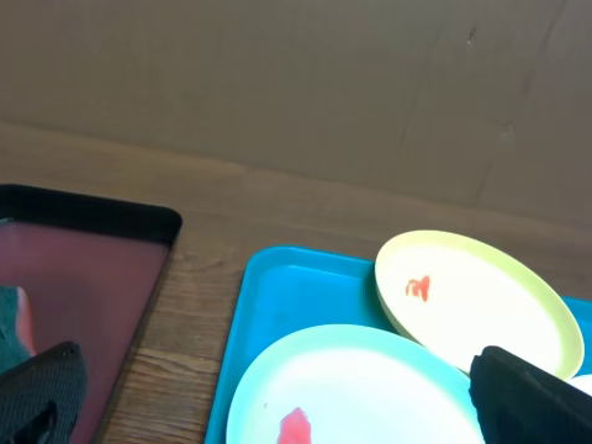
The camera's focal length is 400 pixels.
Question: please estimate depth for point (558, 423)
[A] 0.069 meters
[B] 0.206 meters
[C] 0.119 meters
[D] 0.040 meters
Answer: A

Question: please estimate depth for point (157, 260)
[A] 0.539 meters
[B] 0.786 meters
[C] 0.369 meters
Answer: C

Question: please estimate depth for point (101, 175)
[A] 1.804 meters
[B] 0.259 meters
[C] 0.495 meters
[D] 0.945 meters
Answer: C

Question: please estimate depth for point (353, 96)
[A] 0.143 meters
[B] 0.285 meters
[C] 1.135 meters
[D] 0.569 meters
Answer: D

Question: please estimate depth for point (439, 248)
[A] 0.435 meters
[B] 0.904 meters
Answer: A

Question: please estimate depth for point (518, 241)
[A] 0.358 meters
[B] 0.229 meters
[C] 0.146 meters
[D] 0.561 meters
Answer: D

